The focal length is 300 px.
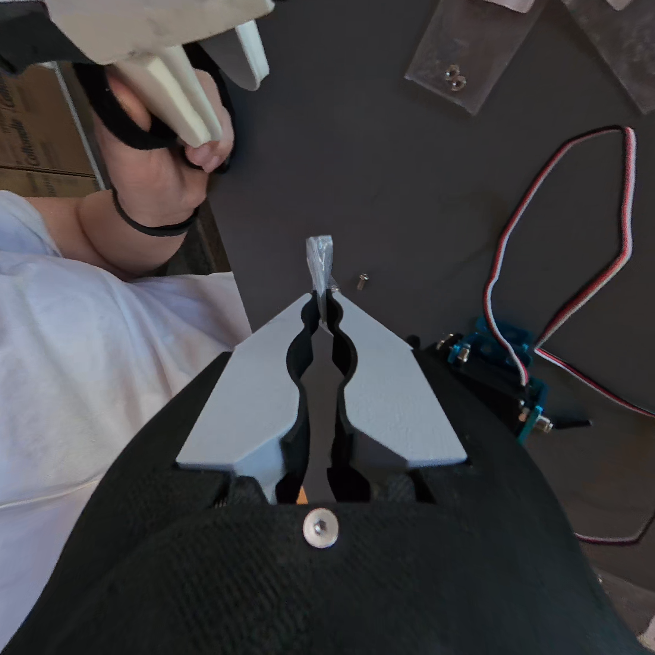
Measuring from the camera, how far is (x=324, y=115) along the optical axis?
16.7cm

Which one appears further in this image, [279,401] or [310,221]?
[310,221]

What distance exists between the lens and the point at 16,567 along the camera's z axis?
0.572ft

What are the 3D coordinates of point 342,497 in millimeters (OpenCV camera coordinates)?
(12, 136, 245)

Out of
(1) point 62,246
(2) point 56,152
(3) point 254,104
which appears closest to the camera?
(3) point 254,104

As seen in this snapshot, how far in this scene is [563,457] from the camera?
0.16m

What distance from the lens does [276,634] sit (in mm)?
41

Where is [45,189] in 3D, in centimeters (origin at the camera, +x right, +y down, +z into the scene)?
(-176.0, -85.8, 183.5)

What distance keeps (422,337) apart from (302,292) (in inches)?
3.41

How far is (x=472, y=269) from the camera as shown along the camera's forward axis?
6.03 inches

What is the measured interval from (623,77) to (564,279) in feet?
0.25

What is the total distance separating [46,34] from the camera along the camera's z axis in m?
0.09

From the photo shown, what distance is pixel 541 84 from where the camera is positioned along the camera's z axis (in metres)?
0.12

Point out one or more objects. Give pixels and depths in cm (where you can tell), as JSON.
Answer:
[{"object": "small clear plastic bag", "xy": [318, 261]}, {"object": "dark table", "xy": [394, 174], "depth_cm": 15.8}, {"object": "loose screw", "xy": [362, 282], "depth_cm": 18.2}]

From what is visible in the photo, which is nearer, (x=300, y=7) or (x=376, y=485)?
(x=376, y=485)

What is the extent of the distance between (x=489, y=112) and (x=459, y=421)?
0.453ft

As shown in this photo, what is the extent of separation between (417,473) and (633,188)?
0.467ft

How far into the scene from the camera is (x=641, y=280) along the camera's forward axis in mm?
124
